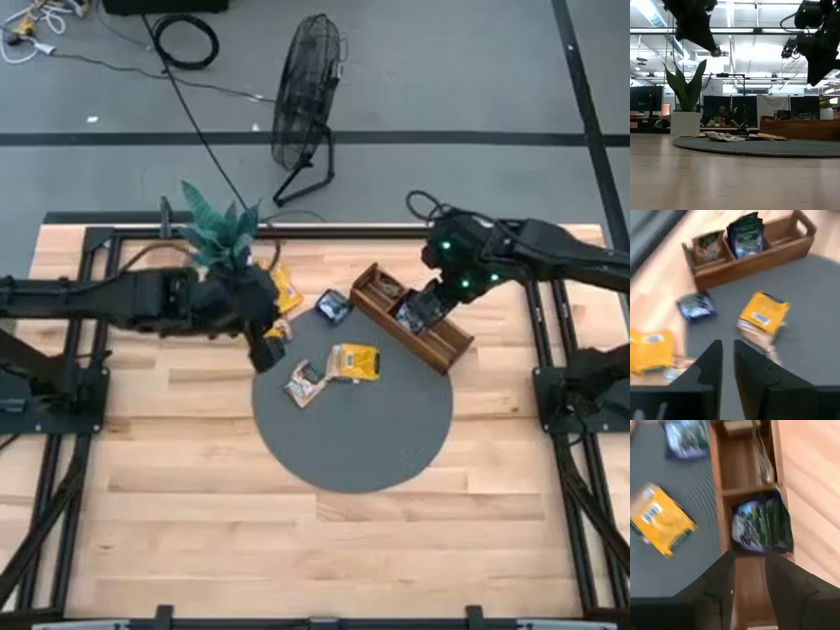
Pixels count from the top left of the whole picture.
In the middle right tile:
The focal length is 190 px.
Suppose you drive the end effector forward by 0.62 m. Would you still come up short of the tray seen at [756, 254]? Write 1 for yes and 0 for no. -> 0
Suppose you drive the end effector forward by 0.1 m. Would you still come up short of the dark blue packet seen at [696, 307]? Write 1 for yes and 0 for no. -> 1
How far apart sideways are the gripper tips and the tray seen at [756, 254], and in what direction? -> right by 2.9 in
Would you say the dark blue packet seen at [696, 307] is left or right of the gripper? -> left
